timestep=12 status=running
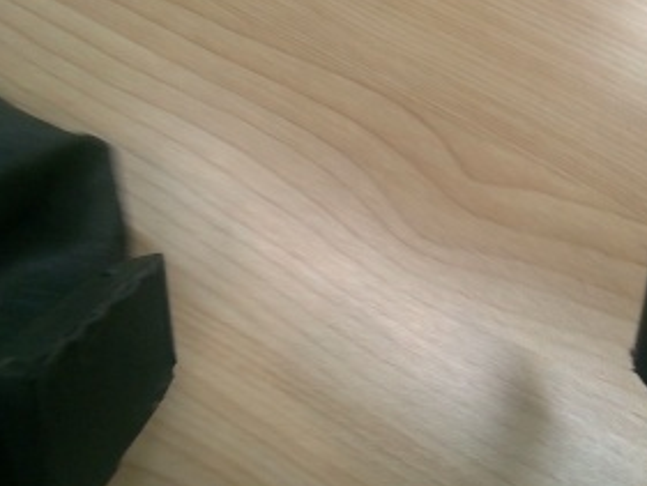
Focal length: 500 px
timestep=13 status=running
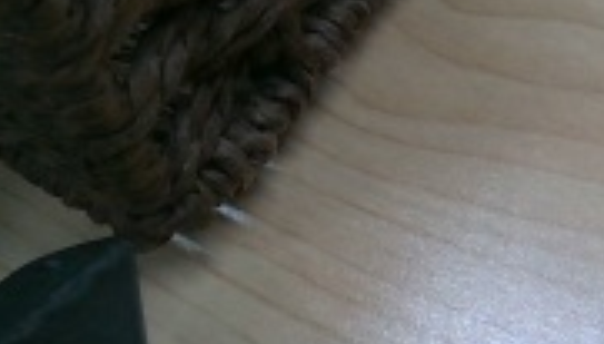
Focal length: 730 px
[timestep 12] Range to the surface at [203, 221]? 5.8 in.
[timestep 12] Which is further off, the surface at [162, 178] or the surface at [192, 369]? The surface at [162, 178].
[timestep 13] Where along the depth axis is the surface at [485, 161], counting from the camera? 4.3 in.
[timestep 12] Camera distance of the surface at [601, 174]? 5.7 in.
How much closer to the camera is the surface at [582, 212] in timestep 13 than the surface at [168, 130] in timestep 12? 2.2 in.
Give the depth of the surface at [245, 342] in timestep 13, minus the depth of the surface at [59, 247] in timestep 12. -1.1 in.
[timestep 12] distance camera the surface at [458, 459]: 4.6 in.
